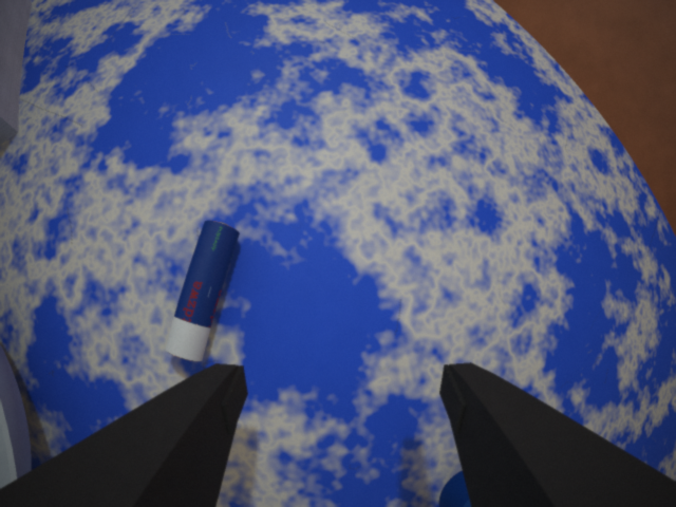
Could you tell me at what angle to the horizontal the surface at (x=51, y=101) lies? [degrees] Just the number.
0
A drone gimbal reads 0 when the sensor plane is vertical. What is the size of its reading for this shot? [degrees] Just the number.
76
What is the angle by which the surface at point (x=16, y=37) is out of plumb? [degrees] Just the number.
0
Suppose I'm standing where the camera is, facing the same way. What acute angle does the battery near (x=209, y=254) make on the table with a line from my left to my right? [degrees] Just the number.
75
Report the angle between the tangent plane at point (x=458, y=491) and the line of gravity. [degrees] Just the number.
3
